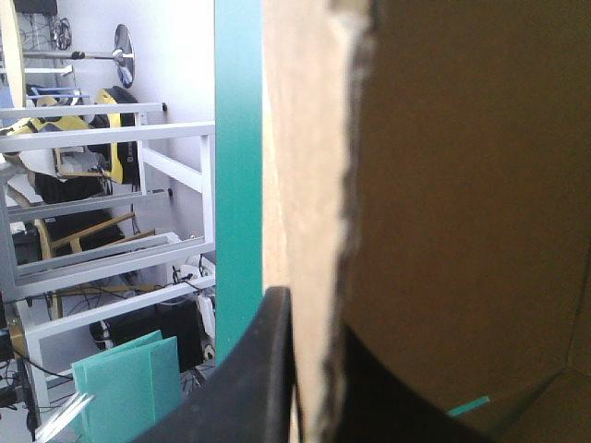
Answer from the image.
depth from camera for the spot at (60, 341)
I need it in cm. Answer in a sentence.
From the viewpoint of this photo, the spot at (60, 341) is 259.8 cm away.
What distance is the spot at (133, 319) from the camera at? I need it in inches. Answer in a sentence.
The distance between the lens and the spot at (133, 319) is 103.7 in.
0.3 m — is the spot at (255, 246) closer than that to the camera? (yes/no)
no
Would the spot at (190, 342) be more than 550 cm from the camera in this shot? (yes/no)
no
